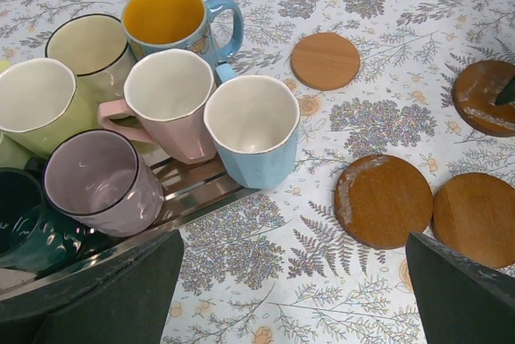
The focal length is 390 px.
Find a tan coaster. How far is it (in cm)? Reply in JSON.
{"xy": [382, 193], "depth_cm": 42.7}
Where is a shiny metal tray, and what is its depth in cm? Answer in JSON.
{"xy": [201, 188], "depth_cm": 43.8}
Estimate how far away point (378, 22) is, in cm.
53.4
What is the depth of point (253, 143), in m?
0.410
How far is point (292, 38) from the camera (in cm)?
52.2
